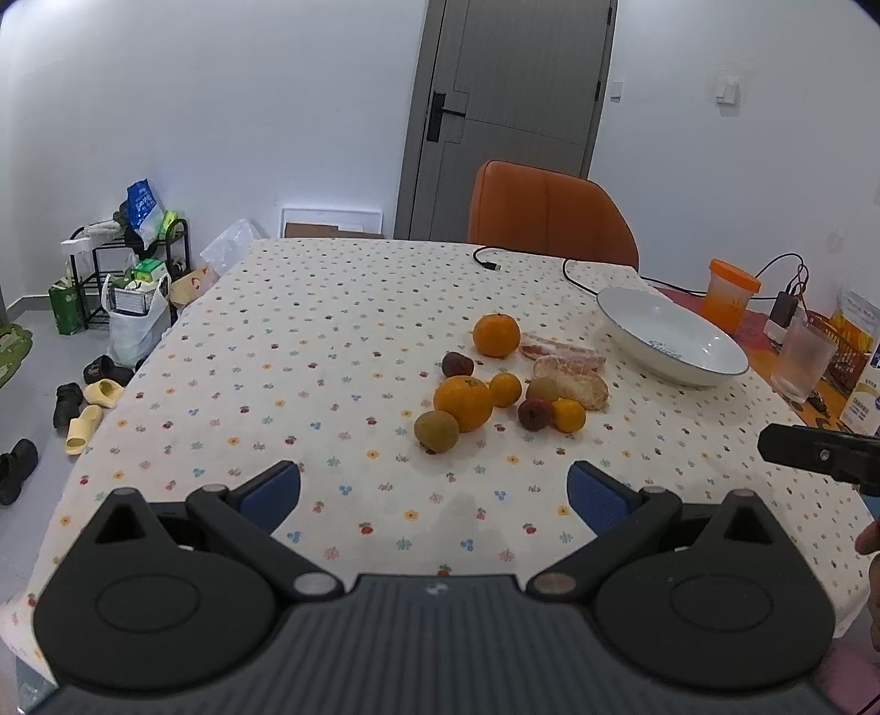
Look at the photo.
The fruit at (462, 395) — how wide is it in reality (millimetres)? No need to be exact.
~39 millimeters
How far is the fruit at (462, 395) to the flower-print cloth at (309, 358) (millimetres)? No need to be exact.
~138 millimeters
